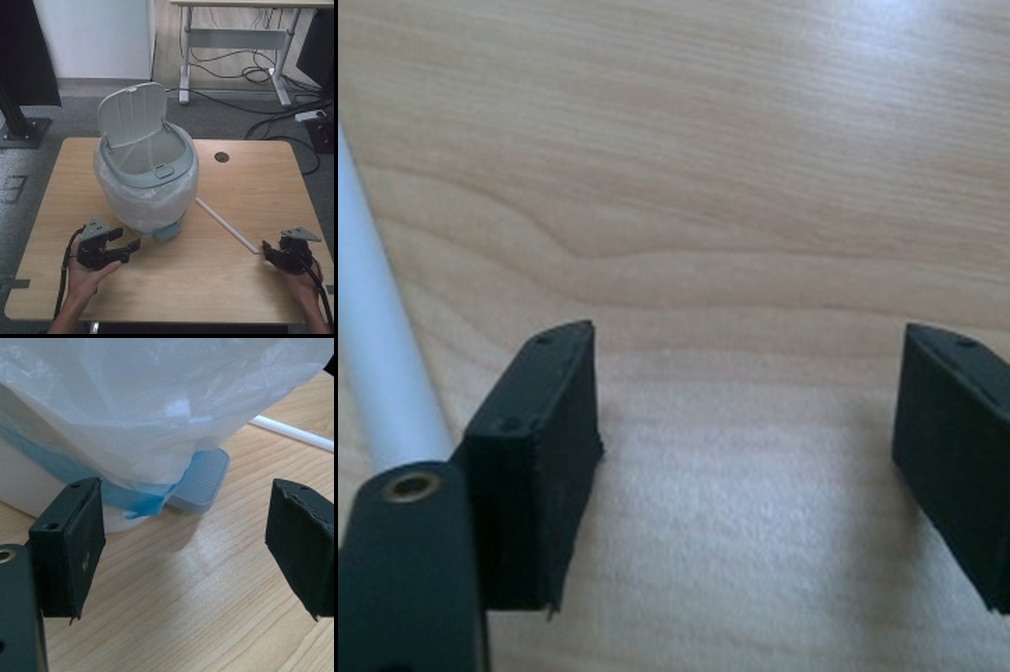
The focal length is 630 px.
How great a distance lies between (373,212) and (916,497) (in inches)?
4.83

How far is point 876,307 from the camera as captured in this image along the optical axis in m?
0.12

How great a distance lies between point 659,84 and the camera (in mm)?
158

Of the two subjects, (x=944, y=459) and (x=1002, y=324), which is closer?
(x=944, y=459)

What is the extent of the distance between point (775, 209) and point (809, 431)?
52mm

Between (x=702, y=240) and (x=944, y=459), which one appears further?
(x=702, y=240)

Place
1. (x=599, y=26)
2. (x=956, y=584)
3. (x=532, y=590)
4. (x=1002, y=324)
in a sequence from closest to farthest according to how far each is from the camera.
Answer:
(x=532, y=590)
(x=956, y=584)
(x=1002, y=324)
(x=599, y=26)

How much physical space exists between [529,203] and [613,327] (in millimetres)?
37

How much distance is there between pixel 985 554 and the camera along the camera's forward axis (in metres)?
0.07

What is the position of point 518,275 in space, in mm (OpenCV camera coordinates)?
(-32, -12, 128)

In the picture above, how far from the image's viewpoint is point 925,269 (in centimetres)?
13.0

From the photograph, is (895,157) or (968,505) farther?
(895,157)

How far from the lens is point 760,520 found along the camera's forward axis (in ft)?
0.34

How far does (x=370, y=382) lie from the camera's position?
4.31 inches

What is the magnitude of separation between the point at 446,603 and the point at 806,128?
0.437 feet

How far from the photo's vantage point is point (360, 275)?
0.392 ft

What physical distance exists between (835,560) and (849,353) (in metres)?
0.04

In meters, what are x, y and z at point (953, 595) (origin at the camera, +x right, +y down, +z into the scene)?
(0.045, 0.042, 0.098)

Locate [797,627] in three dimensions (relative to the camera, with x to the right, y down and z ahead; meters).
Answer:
(0.019, 0.045, 0.096)

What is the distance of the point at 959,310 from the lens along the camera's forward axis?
4.93 inches

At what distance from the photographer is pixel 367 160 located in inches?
5.69

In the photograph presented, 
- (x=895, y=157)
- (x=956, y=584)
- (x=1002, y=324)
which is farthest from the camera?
(x=895, y=157)

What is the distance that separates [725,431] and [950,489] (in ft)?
0.14
